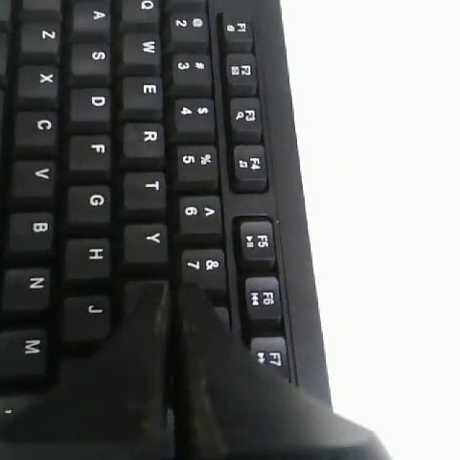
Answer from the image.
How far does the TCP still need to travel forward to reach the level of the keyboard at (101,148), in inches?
2.6in.

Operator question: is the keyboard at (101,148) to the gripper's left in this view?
Yes.

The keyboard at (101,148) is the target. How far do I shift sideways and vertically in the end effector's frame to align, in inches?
Left by 1.0in, then up by 1.4in.

